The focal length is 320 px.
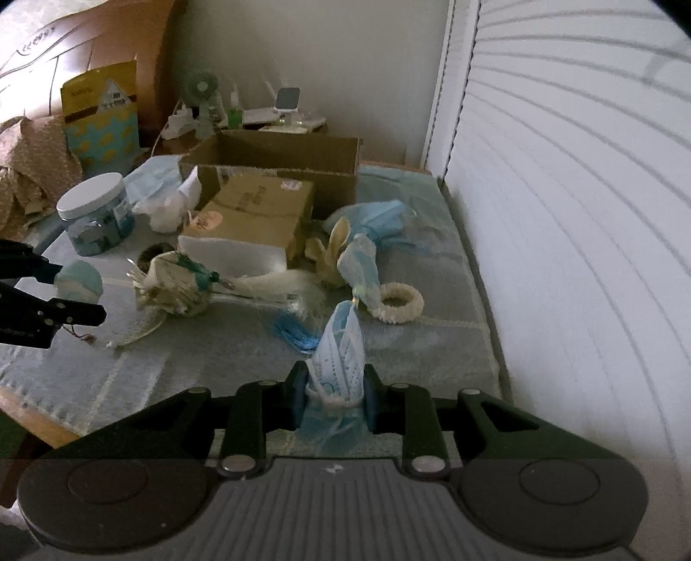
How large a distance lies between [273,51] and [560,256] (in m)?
1.047

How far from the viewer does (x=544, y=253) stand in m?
0.213

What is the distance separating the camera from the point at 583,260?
6.41 inches

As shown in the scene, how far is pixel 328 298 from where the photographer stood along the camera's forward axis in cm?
28.8

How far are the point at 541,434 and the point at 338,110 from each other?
1092mm

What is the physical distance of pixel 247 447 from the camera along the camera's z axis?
0.062m

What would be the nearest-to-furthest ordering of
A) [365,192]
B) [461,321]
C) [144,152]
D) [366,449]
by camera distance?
[366,449], [461,321], [365,192], [144,152]

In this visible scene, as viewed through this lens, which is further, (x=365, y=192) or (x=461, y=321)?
(x=365, y=192)

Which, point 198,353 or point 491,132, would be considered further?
point 491,132

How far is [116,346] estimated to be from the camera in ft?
0.748

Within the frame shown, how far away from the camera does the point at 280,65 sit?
84.2 cm

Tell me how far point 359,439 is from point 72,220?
38.6 cm

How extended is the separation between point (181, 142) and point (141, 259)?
688 millimetres

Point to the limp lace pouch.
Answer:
[339, 358]

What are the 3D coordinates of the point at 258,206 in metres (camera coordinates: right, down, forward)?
(-0.070, -0.082, 0.281)

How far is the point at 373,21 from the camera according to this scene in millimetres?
714

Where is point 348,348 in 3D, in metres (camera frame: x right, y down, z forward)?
(0.006, 0.022, 0.136)

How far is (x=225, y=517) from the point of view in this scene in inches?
1.53
